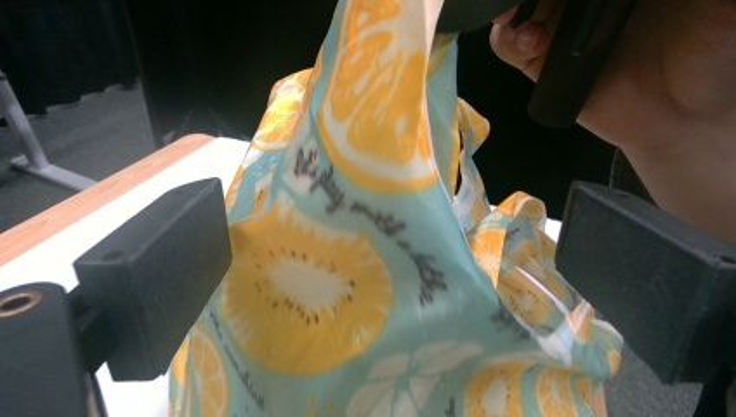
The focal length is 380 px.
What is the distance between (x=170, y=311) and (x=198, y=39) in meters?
1.498

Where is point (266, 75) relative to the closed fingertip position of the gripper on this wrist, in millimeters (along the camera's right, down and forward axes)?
(-362, -464, 1213)

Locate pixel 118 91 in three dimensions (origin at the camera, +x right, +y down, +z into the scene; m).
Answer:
(-1.505, -0.711, 2.257)

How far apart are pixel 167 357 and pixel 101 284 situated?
0.019 metres

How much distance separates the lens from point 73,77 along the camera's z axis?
2.006 meters

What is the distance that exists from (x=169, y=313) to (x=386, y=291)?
0.046 metres

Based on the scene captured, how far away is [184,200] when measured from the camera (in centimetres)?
8.4

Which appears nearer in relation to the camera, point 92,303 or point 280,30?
point 92,303

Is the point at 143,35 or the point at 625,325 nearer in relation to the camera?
the point at 625,325

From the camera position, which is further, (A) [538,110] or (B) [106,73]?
(B) [106,73]

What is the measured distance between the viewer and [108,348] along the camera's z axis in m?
0.064

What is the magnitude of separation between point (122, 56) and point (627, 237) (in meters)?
2.749

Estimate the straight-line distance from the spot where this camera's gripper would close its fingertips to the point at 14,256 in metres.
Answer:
0.423

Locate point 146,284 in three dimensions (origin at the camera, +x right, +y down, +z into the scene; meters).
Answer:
(-0.039, 0.013, 0.067)

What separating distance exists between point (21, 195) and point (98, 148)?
390 millimetres

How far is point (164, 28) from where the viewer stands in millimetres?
1261

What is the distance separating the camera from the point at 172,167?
0.495 meters

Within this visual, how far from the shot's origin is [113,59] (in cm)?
215.7

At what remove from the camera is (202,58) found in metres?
1.363

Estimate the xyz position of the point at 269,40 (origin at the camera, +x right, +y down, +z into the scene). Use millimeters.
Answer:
(-326, -558, 1247)

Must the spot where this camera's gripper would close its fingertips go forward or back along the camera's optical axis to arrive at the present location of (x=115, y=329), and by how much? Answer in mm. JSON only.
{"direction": "back", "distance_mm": 42}

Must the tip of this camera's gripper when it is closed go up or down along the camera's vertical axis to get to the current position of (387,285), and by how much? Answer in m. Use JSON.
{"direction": "down", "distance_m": 0.023}

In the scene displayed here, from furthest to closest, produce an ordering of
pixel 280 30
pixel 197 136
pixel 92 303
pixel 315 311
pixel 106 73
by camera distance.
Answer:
pixel 106 73 → pixel 280 30 → pixel 197 136 → pixel 315 311 → pixel 92 303

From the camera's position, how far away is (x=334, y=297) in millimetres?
94

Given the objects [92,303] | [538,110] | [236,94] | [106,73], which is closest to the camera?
[92,303]

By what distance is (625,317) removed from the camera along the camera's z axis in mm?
71

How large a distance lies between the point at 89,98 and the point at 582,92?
8.731 ft
